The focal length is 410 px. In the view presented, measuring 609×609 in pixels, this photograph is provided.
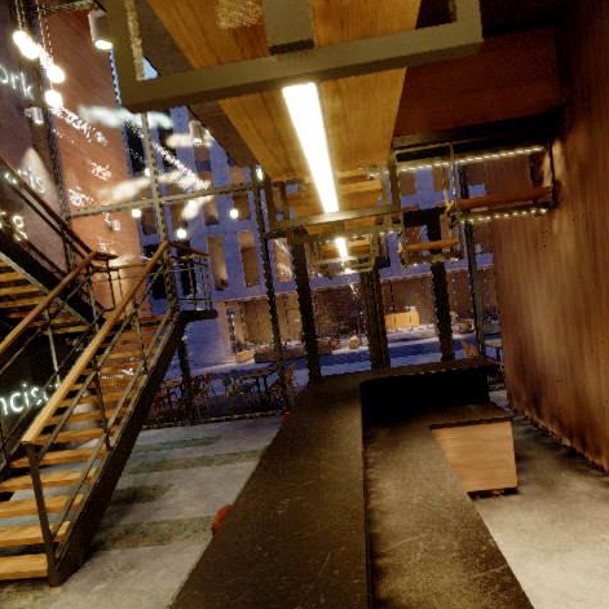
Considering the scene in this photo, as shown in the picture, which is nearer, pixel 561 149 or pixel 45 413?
pixel 45 413

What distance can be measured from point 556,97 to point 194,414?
7880 millimetres

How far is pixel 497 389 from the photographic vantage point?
7.76 meters

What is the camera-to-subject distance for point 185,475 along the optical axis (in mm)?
5693

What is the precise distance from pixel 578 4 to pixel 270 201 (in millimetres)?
4101

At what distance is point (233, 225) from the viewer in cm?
2593

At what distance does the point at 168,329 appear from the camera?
20.8ft

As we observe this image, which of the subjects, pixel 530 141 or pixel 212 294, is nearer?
pixel 530 141

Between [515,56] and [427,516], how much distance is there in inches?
177

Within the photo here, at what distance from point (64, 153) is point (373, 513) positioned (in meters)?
9.85

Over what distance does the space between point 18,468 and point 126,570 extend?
6.82 ft

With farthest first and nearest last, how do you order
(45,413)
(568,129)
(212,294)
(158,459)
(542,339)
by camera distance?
(212,294), (158,459), (542,339), (568,129), (45,413)

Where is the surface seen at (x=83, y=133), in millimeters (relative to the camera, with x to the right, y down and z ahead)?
(-5010, -3844, 10107)

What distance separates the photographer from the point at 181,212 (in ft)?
111

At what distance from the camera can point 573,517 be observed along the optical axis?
10.7ft

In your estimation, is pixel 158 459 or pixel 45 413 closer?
pixel 45 413

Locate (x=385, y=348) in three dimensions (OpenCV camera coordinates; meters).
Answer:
(1.63, 0.89, 8.07)

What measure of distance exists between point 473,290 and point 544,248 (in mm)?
3039

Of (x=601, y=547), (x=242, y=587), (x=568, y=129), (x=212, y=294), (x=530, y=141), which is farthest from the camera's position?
(x=212, y=294)

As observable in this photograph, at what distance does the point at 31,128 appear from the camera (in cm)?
848

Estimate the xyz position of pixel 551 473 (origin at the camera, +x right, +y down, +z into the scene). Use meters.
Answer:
(2.61, 1.79, 4.10)

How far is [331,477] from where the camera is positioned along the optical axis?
2.02m

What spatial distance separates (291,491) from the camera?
1924 mm
